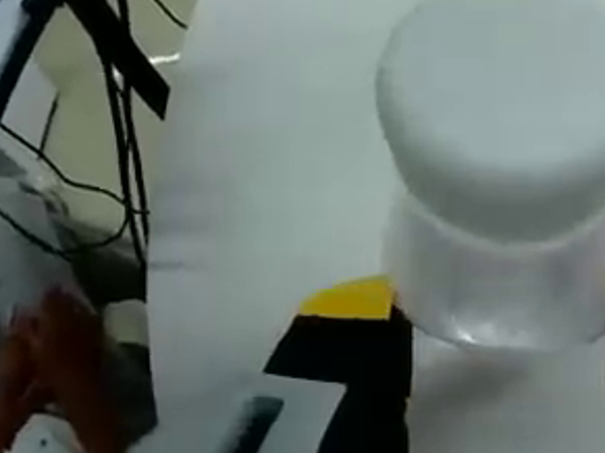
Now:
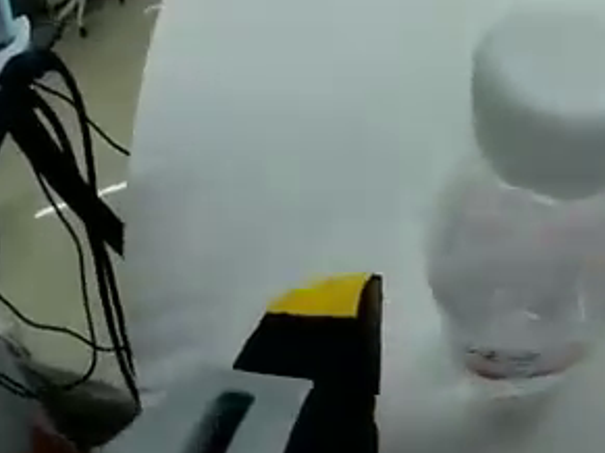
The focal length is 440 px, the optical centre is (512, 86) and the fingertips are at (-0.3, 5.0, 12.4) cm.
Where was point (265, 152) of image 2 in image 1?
[314, 50]
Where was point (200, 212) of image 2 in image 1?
[237, 103]
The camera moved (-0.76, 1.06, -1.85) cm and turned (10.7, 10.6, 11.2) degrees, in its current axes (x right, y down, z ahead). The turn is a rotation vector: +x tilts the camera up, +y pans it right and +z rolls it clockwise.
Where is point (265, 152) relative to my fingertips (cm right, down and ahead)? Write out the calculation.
In image 1: (314, 50)
Lens distortion: too large to triangulate
Depth by eye ≈ 26.3 cm
Right of the camera ≈ -16.8 cm
Down from the camera ≈ 4.5 cm
From the fingertips = (right, down, depth) − fingertips = (-16.8, 4.5, 26.3) − (-0.3, 5.0, 12.4) = (-16.5, -0.5, 13.9) cm
If I closed now, would that point be between the fingertips? no
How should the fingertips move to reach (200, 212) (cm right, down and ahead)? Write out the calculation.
In image 1: (237, 103)
Lens distortion: too large to triangulate
Depth by eye ≈ 21.9 cm
Right of the camera ≈ -19.7 cm
Down from the camera ≈ 8.0 cm
From the fingertips = (right, down, depth) − fingertips = (-19.7, 8.0, 21.9) − (-0.3, 5.0, 12.4) = (-19.4, 3.0, 9.5) cm
If I closed now, would that point be between the fingertips? no
